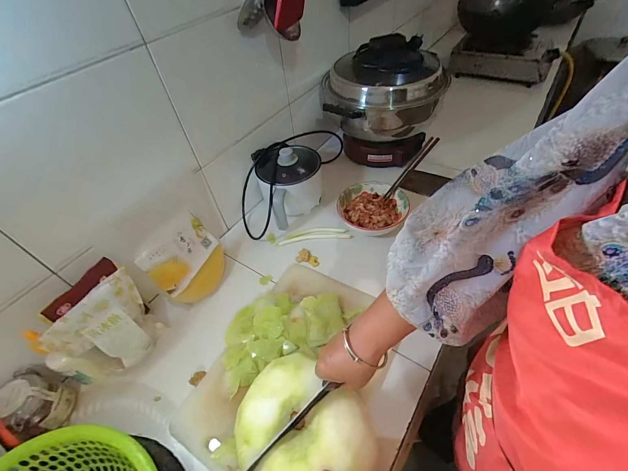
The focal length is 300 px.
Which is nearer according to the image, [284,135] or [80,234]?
[80,234]

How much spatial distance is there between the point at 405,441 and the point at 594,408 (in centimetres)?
37.4

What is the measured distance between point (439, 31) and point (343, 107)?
1133 mm

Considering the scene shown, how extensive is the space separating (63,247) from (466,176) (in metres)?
0.616

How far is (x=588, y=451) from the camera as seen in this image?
0.625 ft

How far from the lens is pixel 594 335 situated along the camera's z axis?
195 mm

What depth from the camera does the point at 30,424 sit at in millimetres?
496

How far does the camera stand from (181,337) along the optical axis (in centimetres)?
64.1

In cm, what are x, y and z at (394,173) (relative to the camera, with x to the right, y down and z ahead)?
(25.0, -19.5, 94.9)

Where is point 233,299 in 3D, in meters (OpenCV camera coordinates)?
(-0.184, 0.146, 0.698)

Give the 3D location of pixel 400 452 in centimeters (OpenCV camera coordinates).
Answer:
(13.5, 34.0, 47.7)

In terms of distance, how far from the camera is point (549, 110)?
116.3 cm

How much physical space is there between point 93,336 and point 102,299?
0.225 ft

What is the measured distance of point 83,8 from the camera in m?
0.467

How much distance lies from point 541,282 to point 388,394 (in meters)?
0.416

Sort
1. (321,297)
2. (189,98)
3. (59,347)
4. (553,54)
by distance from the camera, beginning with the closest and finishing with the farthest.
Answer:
(59,347), (321,297), (189,98), (553,54)

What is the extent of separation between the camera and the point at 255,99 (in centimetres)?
84.2

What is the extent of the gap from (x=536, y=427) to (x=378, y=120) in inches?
27.54

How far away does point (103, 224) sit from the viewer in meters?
0.528

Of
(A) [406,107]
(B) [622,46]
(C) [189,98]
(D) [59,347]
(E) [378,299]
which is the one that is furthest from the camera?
(B) [622,46]

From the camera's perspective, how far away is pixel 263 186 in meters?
0.819

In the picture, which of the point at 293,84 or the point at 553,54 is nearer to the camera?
the point at 293,84

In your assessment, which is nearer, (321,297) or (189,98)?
(321,297)
